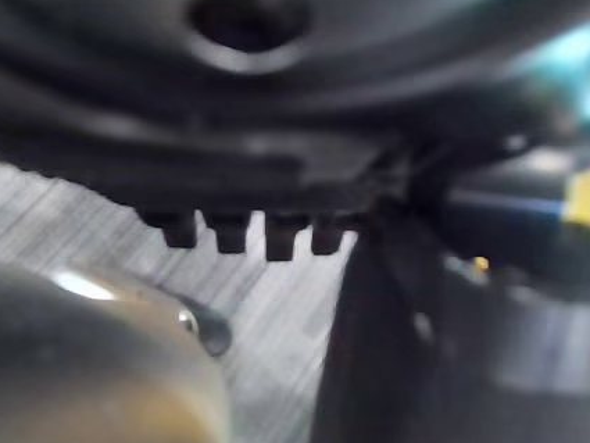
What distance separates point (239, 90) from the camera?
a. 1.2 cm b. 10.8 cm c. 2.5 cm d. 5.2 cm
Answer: d
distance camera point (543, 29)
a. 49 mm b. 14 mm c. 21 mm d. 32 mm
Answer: a
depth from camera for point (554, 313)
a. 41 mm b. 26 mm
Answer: a
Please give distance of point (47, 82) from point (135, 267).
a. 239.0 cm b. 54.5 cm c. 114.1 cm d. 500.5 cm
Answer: b
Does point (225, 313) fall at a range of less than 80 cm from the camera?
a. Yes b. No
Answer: a
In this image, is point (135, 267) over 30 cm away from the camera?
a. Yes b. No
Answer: a
